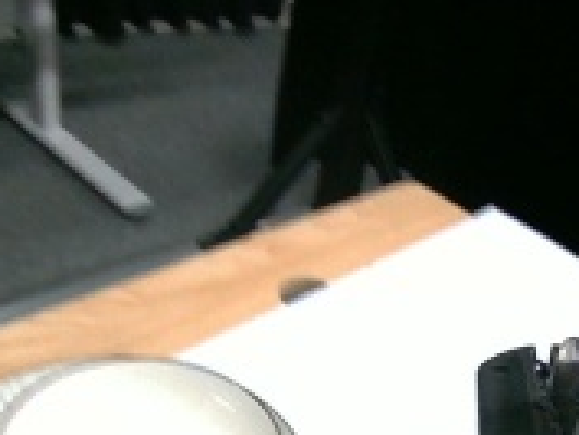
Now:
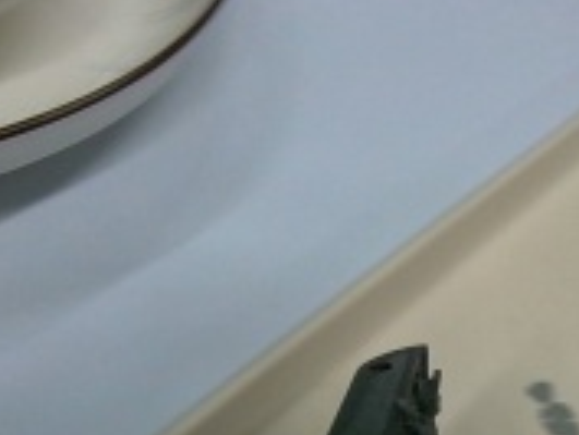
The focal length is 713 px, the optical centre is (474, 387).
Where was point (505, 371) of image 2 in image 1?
out of view
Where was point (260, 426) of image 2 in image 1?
out of view
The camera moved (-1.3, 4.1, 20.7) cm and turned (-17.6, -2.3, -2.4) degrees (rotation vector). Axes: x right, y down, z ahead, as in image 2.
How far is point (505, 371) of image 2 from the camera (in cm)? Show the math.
In image 1: out of view, so can't triangulate
Depth ≈ 15.7 cm
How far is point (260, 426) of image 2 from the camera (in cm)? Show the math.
In image 1: out of view, so can't triangulate
Depth ≈ 13.0 cm
